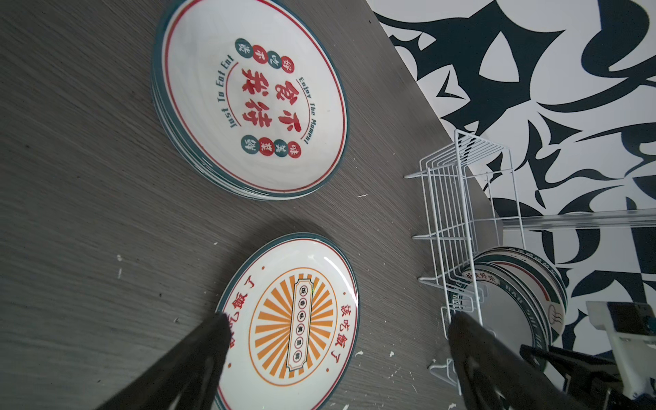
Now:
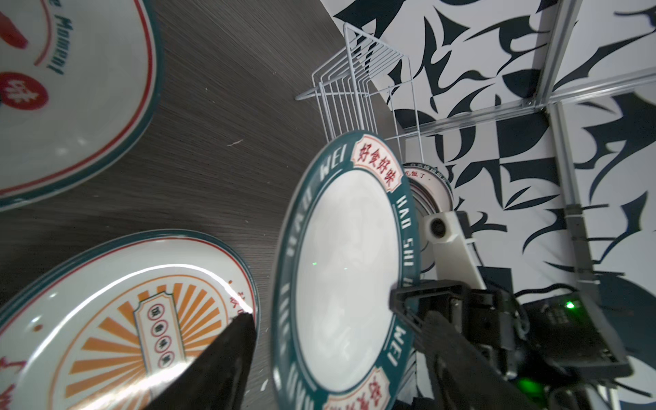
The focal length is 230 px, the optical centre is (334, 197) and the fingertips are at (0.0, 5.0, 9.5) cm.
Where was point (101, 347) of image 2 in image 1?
[277, 297]
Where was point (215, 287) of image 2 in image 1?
[334, 292]
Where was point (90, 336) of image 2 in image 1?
[275, 287]
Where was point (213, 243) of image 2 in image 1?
[342, 257]
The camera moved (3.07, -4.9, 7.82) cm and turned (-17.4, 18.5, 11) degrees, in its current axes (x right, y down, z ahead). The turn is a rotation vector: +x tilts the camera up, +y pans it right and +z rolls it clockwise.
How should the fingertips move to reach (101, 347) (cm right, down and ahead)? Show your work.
Match in image 1: (277, 297)
Lens distortion: small
Without the rotation = (277, 297) rotated by (17.4, -18.5, -11) degrees = (213, 245)
Parallax in x = 213 - 101 = 112 px
Pixels from centre = 213 - 334 = -121 px
Depth = (focal length * move right - pixels from centre * move ahead) / parallax = (230 * 3.07 - (-121) * 7.82) / 112 = (706.1 - (-946.22)) / 112 = 1652.32 / 112 = 14.8 cm
Right of the camera: about -15.0 cm
Down from the camera: about 9.1 cm
From the fingertips = (right, down, depth) - fingertips = (-15.0, 9.1, 14.8) - (0.0, 5.0, 9.5) = (-15.0, 4.1, 5.3) cm
Would closing now pinch that exact spot? no
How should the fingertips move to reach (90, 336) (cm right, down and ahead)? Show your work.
Match in image 1: (275, 287)
Lens distortion: small
Without the rotation = (275, 287) rotated by (17.4, -18.5, -11) degrees = (208, 237)
Parallax in x = 208 - 90 = 118 px
Pixels from centre = 208 - 334 = -126 px
Depth = (focal length * move right - pixels from centre * move ahead) / parallax = (230 * 3.07 - (-126) * 7.82) / 118 = (706.1 - (-985.32)) / 118 = 1691.42 / 118 = 14.3 cm
Right of the camera: about -15.2 cm
Down from the camera: about 8.2 cm
From the fingertips = (right, down, depth) - fingertips = (-15.2, 8.2, 14.3) - (0.0, 5.0, 9.5) = (-15.2, 3.2, 4.8) cm
Would closing now pinch that exact spot? no
